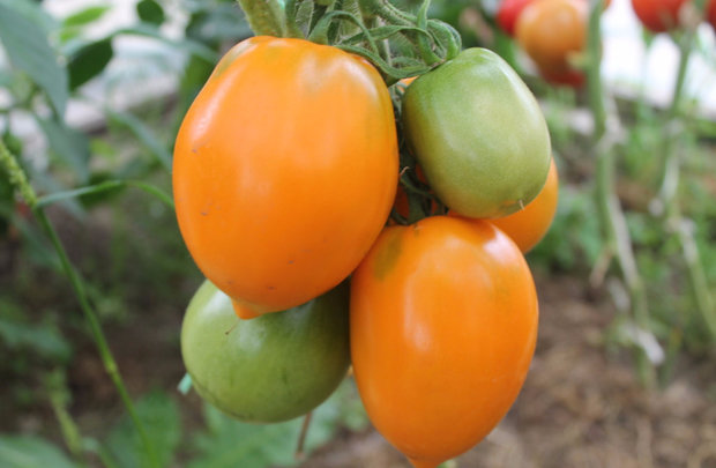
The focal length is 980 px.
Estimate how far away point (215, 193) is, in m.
0.308
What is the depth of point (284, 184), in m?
0.304
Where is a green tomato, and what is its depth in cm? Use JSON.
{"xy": [477, 134], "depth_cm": 32.5}
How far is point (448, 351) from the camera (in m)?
0.329
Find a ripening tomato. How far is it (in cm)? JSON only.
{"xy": [284, 171], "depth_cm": 30.3}
